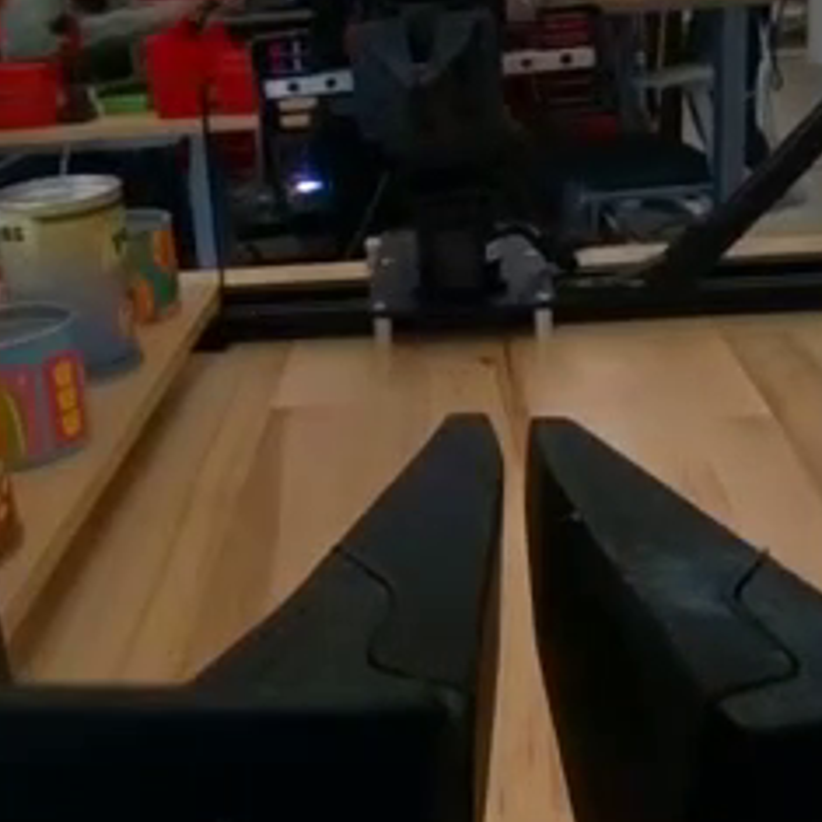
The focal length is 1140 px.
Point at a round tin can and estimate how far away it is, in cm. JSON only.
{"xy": [57, 215], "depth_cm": 55.6}
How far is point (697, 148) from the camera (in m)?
3.186
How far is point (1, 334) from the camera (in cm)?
51.6
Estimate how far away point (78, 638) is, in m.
0.449
